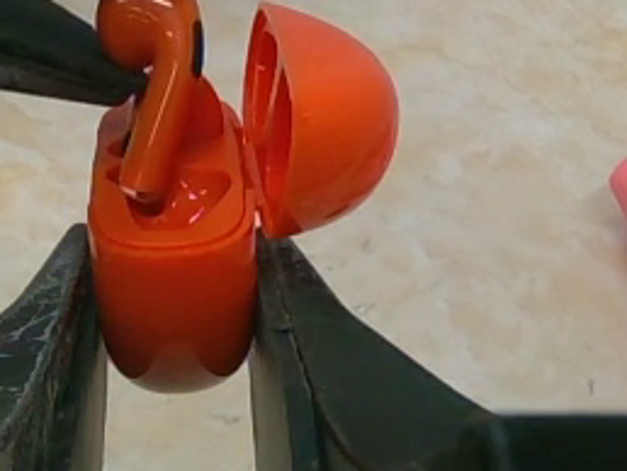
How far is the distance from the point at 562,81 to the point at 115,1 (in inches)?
18.75

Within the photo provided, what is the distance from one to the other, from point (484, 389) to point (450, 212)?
10.2 cm

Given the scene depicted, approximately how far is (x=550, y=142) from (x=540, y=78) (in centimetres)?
6.4

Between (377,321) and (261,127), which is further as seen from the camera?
(377,321)

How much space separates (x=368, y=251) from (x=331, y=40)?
11.94 inches

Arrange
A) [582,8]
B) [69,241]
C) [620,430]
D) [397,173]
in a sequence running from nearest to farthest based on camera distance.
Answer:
[620,430] → [69,241] → [397,173] → [582,8]

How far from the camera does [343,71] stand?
0.378ft

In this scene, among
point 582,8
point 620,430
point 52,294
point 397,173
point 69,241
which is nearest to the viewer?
point 620,430

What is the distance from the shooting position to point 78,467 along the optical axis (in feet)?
0.33

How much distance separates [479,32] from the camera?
0.59 meters

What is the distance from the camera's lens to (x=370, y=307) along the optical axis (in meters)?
0.40

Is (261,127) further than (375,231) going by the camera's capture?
No

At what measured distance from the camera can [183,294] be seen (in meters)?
0.11

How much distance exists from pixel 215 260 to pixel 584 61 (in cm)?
51.5

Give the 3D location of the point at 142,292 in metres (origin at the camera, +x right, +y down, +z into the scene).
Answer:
(-0.020, 0.006, 0.109)

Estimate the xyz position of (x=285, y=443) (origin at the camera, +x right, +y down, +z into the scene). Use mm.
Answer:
(-3, 20, 96)

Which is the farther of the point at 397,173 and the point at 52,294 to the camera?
the point at 397,173

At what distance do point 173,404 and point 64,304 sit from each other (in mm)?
241

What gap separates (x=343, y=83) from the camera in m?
0.11

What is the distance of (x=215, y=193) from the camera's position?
11.7 centimetres

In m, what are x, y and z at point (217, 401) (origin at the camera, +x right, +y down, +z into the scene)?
(-0.035, 0.059, 0.349)

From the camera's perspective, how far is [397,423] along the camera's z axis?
79 mm

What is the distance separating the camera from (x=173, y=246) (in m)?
0.11
